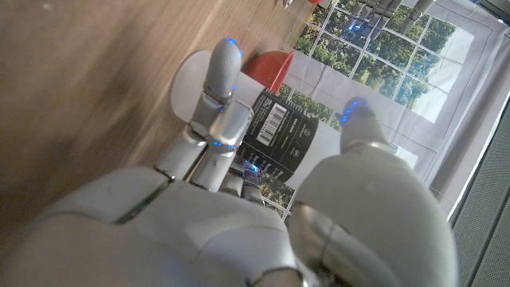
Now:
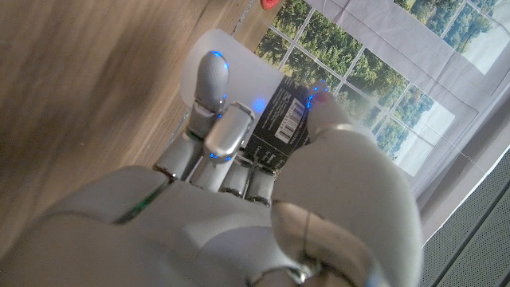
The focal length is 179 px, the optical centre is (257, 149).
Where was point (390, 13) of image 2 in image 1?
[351, 87]
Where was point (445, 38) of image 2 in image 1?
[395, 100]
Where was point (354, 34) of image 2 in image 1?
[325, 103]
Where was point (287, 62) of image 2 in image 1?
hidden
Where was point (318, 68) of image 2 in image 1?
hidden
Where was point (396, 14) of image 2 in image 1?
[355, 87]
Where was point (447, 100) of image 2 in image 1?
[408, 144]
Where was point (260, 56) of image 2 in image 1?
hidden
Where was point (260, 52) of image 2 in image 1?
hidden
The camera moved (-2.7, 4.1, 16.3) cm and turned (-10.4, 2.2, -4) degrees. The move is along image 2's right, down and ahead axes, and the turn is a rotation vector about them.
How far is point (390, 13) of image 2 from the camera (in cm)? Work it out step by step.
In image 1: (351, 87)
Lens distortion: small, but non-square pixels can throw off triangulation
Depth ≈ 56.6 cm
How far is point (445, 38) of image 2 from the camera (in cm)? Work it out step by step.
In image 1: (395, 100)
Lens distortion: small, but non-square pixels can throw off triangulation
Depth ≈ 57.8 cm
